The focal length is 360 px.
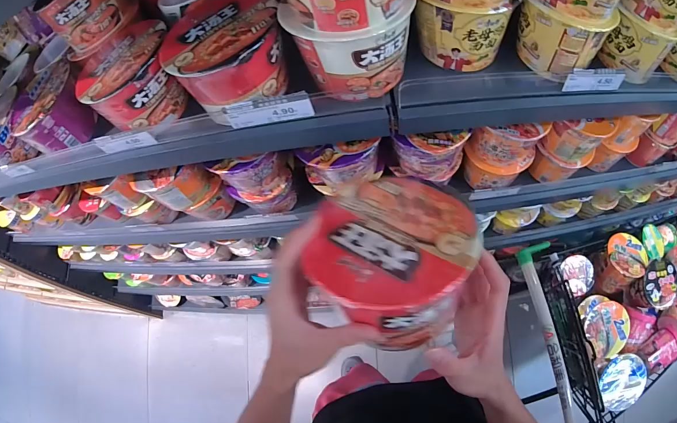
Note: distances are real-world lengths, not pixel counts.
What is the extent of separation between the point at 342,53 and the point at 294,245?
18.7cm

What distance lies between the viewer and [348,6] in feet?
0.88

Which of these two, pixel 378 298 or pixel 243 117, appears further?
pixel 243 117

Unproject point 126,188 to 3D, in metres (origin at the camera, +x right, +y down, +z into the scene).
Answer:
(-0.390, -0.034, 0.573)

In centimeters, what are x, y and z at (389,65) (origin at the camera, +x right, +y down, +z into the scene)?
(5.4, -15.5, 35.6)

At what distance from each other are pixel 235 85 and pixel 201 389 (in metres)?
1.71

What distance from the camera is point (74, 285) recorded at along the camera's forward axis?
1127 mm

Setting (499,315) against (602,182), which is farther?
(602,182)

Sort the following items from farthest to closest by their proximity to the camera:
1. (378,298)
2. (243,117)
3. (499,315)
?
(243,117), (499,315), (378,298)

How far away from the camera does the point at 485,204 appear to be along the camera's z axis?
2.133 feet

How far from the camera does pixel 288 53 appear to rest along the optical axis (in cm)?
39.8

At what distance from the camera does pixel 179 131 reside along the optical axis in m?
0.42

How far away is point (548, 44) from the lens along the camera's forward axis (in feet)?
1.08

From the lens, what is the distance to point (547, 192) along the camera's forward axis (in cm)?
65.4

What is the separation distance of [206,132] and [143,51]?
5.31 inches

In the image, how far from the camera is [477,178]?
2.005 feet

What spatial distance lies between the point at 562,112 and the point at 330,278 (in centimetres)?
41.1

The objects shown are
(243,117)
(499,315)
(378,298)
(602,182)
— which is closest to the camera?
(378,298)

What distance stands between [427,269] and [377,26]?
0.22 meters

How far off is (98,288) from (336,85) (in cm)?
139.7

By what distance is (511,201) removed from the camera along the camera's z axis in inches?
25.91

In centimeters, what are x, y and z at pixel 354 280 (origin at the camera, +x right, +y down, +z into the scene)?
(1.2, 5.1, 26.1)

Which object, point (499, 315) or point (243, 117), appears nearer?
point (499, 315)
